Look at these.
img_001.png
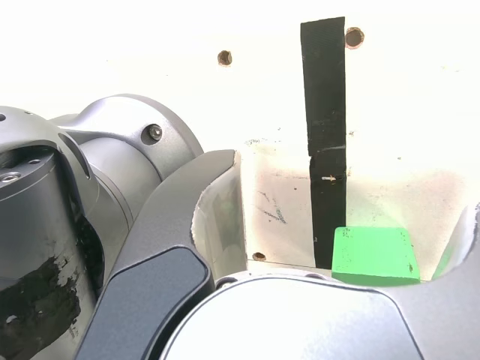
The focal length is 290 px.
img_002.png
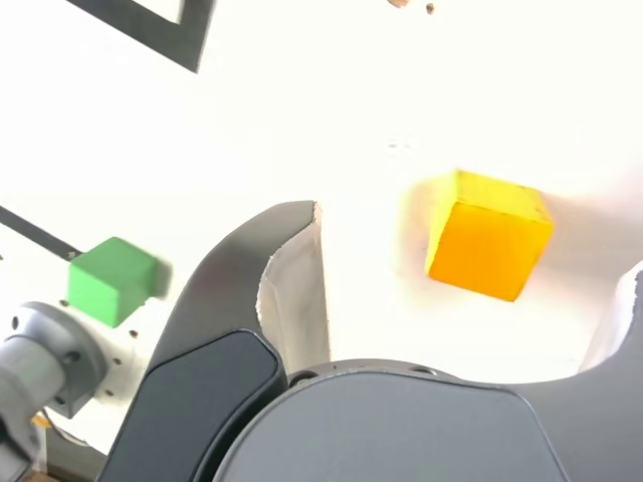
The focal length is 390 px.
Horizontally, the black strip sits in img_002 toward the left.
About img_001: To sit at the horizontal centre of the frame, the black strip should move left.
